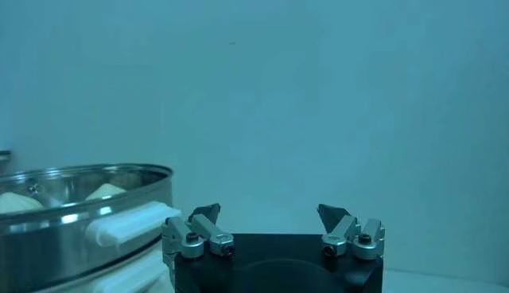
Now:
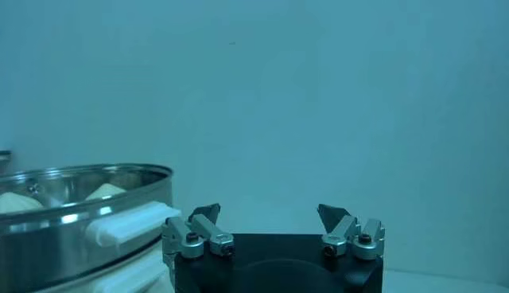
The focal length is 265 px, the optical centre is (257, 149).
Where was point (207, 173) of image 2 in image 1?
[235, 139]
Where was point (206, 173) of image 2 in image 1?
[233, 138]
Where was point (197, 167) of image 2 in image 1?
[223, 131]
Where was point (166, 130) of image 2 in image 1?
[188, 83]
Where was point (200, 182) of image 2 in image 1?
[227, 149]
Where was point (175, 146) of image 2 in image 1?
[198, 103]
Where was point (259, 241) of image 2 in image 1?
on the gripper
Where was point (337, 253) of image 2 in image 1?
on the gripper
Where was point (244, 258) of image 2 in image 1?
on the gripper
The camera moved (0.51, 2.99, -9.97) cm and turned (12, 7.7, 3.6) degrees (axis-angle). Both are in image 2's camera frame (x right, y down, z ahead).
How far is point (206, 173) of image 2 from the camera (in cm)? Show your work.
Same point in image 1: (233, 138)
Lens distortion: small
With the camera's turn undone = (233, 138) rotated by (-12, -7.7, -3.6) degrees = (197, 197)
Disparity in y = 197 - 173 = 24 px
Pixels from centre = 197 - 149 = 48 px
Depth = (focal length * move down - pixels from centre * move ahead) / disparity = (265 * 2.99 - 48 * (-9.97)) / 24 = (792.35 - (-478.56)) / 24 = 1270.91 / 24 = 53.0 cm
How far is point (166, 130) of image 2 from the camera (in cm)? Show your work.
Same point in image 1: (188, 83)
Lens distortion: small
With the camera's turn undone = (188, 83) rotated by (-12, -7.7, -3.6) degrees = (148, 144)
Disparity in x = 148 - 166 = -18 px
Pixels from centre = 148 - 257 = -109 px
Depth = (focal length * move right - pixels from centre * move ahead) / disparity = (265 * 0.51 - (-109) * (-9.97)) / (-18) = (135.15 - 1086.73) / (-18) = -951.58 / (-18) = 52.9 cm
